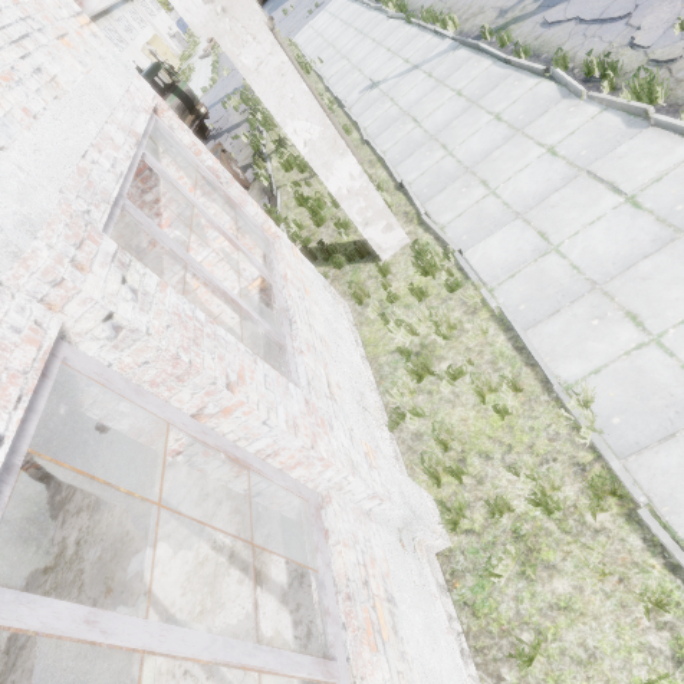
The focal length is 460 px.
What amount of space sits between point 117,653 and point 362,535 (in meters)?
3.59

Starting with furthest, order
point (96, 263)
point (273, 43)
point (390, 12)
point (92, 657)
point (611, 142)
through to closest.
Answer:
point (390, 12), point (611, 142), point (273, 43), point (92, 657), point (96, 263)

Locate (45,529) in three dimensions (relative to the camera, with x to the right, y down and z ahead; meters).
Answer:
(-5.14, 3.27, 7.67)

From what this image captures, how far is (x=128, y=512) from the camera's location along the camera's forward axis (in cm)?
642

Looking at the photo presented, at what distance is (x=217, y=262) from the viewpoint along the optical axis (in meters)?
7.14

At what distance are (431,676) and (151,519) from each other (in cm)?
430

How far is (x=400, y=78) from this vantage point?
13294 millimetres

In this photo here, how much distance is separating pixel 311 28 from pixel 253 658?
92.5 feet

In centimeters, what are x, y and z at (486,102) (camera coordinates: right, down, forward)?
(287, -468, 968)

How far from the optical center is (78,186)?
3.16 metres

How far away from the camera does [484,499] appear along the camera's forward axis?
4723 mm

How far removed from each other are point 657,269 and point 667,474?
242 centimetres

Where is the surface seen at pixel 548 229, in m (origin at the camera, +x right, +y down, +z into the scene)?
(2.86, -1.52, 6.57)

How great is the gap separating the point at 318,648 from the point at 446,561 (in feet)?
5.44

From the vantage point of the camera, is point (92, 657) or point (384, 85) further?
point (384, 85)

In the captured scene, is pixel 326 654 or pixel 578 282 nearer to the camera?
pixel 326 654

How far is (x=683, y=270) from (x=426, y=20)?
12.7 meters

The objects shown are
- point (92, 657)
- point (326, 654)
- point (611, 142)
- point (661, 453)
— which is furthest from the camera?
point (611, 142)

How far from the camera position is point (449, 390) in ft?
19.3

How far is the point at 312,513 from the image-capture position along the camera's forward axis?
337cm

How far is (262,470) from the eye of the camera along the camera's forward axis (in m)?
3.14

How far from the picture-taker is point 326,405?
4569mm

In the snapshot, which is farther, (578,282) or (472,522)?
(578,282)
